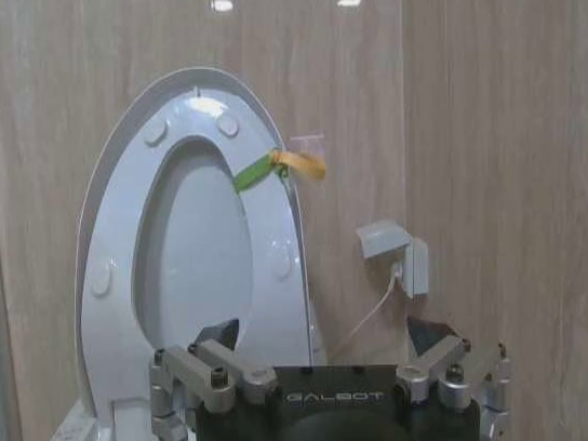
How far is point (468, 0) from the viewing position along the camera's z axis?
0.58m

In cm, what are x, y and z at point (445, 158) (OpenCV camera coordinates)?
(30.5, -9.4, 68.7)

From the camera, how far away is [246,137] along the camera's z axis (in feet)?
2.02

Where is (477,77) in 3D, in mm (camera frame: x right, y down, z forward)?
(302, -177, 560)

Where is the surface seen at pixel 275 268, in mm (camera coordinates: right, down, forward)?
(-31, 59, 573)

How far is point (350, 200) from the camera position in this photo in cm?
93.5

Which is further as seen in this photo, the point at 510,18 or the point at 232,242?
the point at 232,242

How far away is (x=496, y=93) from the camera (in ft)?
1.67

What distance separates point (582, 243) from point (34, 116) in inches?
43.81

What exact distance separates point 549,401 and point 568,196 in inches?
7.87

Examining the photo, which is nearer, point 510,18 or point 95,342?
point 510,18

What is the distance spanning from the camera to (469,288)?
2.028 ft

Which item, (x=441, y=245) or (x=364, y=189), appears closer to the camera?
(x=441, y=245)

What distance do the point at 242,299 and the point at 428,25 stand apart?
22.79 inches

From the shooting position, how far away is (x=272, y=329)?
1.861ft

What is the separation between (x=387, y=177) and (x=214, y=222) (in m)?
0.50

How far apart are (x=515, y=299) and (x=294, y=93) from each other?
2.035ft

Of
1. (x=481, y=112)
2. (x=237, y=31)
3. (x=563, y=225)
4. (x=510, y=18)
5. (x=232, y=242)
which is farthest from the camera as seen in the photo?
(x=237, y=31)

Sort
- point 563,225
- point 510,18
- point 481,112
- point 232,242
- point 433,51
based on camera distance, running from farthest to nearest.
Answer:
1. point 433,51
2. point 232,242
3. point 481,112
4. point 510,18
5. point 563,225

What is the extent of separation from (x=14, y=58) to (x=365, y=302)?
0.99 meters

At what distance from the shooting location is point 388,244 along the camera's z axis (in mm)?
808

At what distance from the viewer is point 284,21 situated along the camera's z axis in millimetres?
882

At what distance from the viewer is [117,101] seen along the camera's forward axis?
35.00 inches
